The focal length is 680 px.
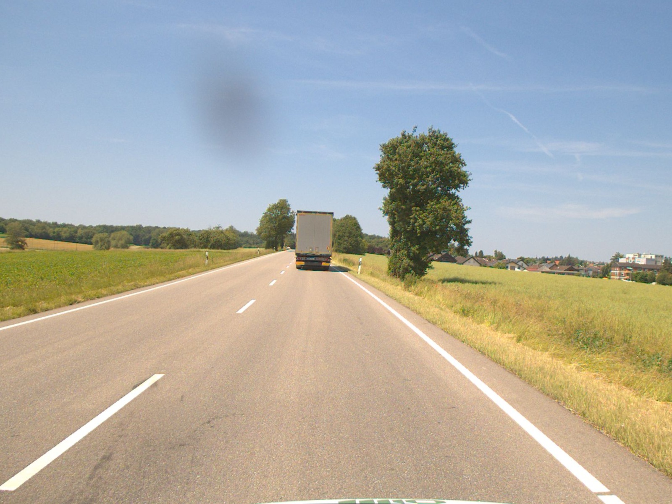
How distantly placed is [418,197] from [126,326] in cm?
3111

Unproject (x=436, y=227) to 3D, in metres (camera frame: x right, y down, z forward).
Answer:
(6.12, -1.46, 41.12)

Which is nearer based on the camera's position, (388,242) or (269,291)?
(269,291)

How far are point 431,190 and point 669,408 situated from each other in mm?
35287

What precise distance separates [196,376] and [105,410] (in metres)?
1.94

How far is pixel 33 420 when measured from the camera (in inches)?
244

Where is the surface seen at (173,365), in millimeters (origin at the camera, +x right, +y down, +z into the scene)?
(-2140, 1424, 9031)

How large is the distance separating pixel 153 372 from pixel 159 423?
2.56m

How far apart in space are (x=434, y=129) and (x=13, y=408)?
133ft

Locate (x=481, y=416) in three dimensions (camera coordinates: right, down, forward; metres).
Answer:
(1.37, 1.48, 6.35)

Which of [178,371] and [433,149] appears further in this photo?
[433,149]

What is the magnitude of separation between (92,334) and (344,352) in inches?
185

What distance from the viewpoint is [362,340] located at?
37.9ft

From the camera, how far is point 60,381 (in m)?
8.00

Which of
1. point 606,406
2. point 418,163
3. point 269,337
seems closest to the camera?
point 606,406

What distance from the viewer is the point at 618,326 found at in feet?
56.6

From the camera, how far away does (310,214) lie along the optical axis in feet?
152

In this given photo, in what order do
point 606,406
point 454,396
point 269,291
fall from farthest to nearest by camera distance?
1. point 269,291
2. point 454,396
3. point 606,406

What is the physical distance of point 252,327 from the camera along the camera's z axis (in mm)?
13343

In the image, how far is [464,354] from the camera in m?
10.0

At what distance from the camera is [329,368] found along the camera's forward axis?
29.1 feet

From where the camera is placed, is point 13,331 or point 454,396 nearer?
point 454,396

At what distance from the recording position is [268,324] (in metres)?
13.9
